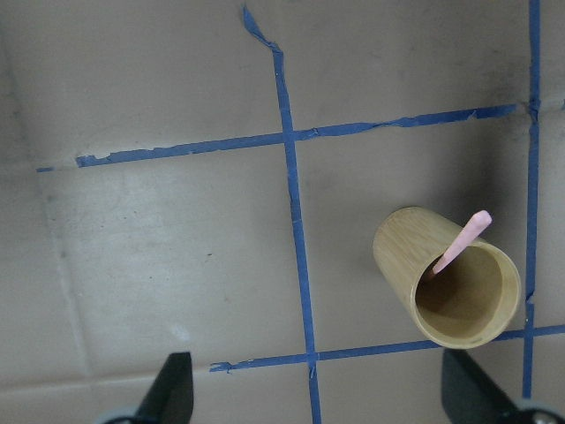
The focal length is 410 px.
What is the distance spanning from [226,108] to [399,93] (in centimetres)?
16.5

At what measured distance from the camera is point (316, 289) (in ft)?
1.40

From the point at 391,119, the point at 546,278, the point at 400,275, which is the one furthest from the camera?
the point at 546,278

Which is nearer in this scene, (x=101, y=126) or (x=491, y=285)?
(x=491, y=285)

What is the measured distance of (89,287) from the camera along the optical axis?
0.43m

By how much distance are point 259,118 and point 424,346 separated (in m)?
0.30

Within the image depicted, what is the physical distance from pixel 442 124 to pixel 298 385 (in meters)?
0.31

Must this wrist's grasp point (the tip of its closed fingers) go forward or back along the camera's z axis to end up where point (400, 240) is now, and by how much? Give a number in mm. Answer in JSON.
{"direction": "forward", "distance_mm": 186}

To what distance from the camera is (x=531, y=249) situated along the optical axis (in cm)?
42.0

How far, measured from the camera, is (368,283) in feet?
1.40

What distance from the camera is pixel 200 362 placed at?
0.45 metres

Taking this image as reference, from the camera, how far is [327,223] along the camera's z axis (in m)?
0.41

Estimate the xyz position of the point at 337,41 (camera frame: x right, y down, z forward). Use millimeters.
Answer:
(46, -155, 376)

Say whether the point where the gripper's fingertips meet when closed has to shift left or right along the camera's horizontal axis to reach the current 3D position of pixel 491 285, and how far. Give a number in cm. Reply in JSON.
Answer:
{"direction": "right", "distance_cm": 15.0}

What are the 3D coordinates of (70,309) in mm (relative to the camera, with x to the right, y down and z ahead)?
(-231, 107, 432)

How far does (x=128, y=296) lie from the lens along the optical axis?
0.43m

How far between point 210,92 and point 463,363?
32.6 cm

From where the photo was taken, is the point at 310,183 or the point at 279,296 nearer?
the point at 310,183

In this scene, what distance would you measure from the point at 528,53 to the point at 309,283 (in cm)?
30.4

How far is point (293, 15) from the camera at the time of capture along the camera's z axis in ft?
1.22

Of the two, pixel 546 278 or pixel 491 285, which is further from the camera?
pixel 546 278

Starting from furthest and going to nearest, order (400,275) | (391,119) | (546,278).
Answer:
(546,278), (391,119), (400,275)

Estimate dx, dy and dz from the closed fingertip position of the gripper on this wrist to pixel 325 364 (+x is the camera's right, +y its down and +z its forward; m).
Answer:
(0.030, 0.110, 0.287)

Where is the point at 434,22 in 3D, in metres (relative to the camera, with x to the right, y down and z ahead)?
(0.135, -0.171, 0.372)

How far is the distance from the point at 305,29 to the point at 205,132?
13.3 centimetres

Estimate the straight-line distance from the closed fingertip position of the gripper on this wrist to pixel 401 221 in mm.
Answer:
243

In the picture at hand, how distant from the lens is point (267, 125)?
39.2 centimetres
